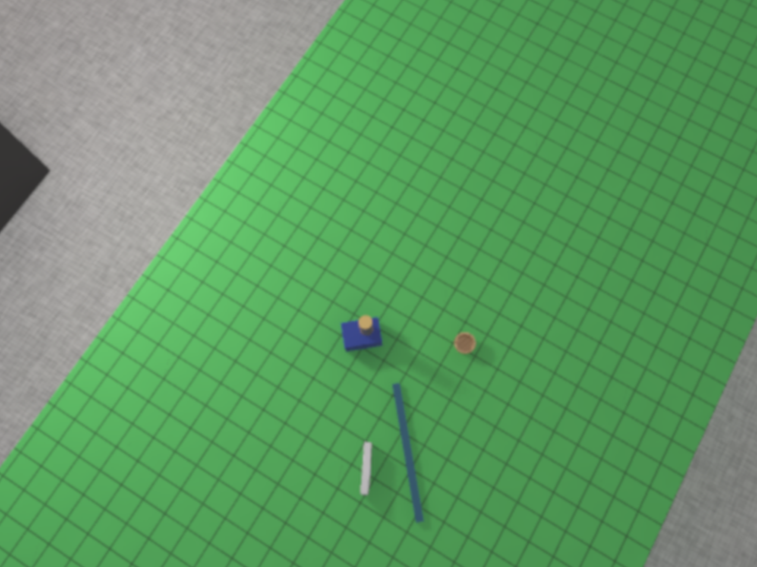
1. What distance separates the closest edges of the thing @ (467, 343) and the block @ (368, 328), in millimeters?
118 mm
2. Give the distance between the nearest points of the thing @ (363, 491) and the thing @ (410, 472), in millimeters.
47 mm
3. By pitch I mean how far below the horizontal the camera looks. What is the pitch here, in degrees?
73°
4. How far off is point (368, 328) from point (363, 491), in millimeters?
247 mm
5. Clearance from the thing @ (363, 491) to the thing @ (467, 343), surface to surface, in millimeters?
202 mm
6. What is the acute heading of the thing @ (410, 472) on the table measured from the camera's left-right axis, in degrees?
81°
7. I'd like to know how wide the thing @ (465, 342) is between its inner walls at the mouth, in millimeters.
29 mm
